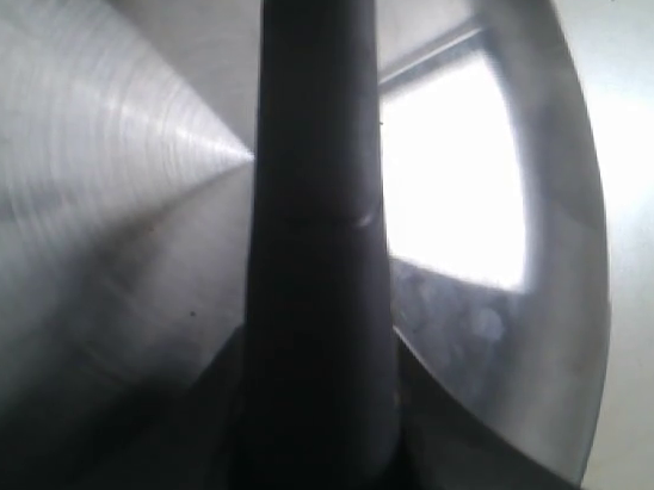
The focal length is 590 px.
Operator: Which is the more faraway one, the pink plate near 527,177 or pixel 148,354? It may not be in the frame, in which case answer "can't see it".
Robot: can't see it
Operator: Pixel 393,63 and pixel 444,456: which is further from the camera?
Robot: pixel 393,63
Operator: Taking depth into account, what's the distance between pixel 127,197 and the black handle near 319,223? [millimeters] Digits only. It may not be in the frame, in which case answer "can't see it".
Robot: 69
